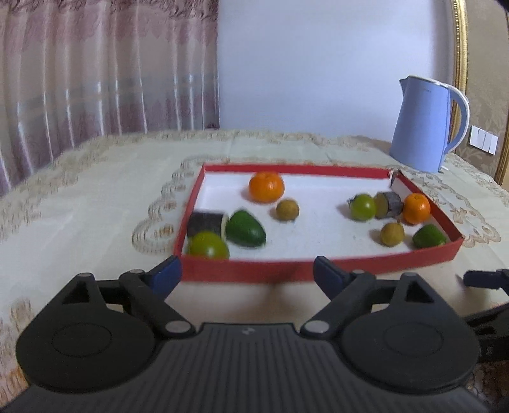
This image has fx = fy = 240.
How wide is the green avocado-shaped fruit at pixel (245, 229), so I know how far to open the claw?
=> 4.0 centimetres.
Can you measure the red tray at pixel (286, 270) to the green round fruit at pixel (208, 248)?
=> 6.6 centimetres.
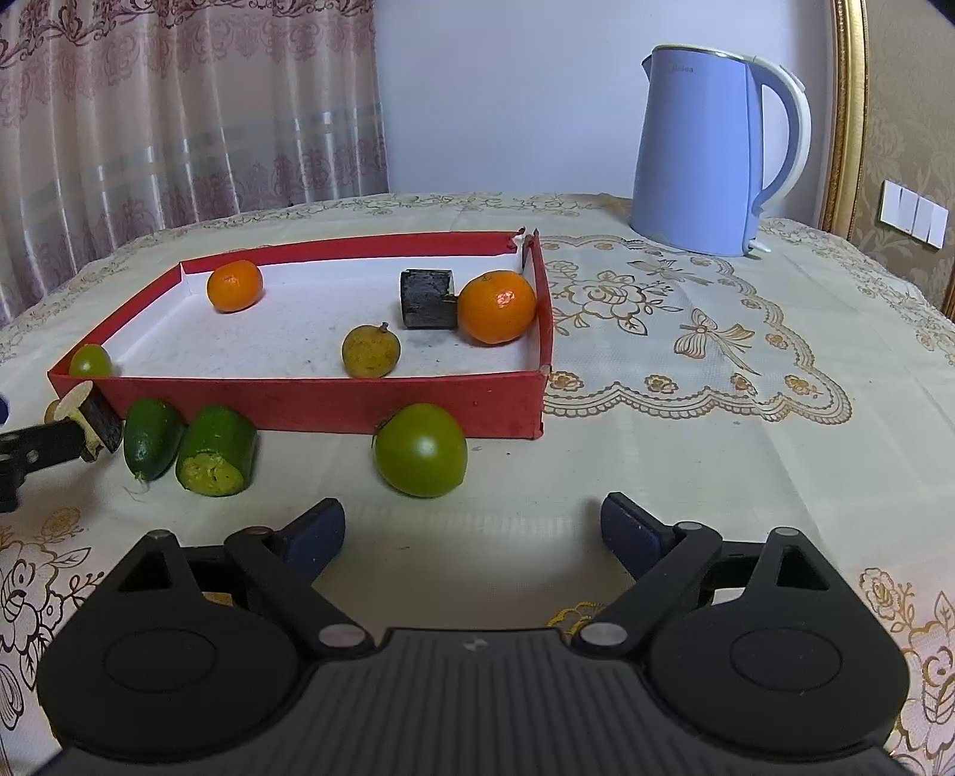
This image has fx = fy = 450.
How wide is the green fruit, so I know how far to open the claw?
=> 3.6 centimetres.
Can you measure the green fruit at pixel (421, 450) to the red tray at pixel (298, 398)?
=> 6.5 centimetres.
